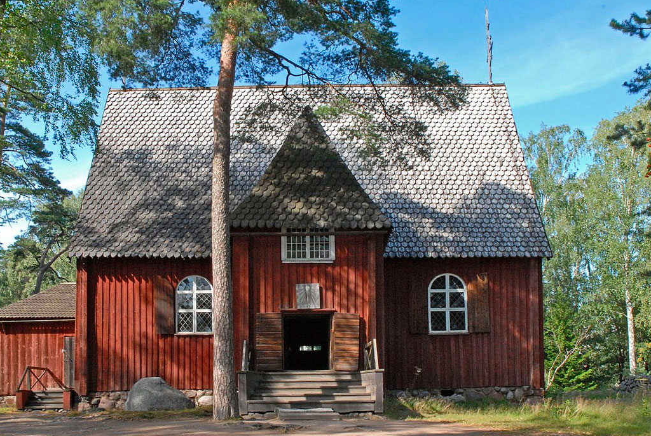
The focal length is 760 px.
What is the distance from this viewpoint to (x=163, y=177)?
20885mm

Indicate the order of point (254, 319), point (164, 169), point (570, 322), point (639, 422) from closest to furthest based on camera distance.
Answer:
point (639, 422) < point (254, 319) < point (164, 169) < point (570, 322)

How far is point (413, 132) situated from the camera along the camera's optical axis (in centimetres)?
1710

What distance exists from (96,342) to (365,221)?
7.71 metres

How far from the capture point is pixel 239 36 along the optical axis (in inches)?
544

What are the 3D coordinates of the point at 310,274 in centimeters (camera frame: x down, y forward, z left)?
(133, 1809, 36)

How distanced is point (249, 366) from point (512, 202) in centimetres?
852

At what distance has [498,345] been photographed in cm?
2002

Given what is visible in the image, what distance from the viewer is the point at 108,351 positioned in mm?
19290

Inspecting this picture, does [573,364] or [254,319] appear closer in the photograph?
[254,319]

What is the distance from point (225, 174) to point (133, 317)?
553 centimetres

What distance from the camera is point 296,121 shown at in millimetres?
19737

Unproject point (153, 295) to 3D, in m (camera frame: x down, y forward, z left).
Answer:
(1.97, 19.36, 4.41)

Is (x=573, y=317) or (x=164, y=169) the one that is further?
(x=573, y=317)

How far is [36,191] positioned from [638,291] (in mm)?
25035

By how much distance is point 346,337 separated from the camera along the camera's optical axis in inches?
691

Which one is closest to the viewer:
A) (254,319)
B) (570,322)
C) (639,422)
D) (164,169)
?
(639,422)

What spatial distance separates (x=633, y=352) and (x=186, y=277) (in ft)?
72.1

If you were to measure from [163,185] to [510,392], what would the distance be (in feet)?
35.3

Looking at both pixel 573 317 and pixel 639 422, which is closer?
pixel 639 422

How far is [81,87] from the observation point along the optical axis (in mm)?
17252

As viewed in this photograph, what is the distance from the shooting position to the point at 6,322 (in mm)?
23812

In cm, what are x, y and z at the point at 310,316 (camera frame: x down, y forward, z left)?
(243, 1872, 37)
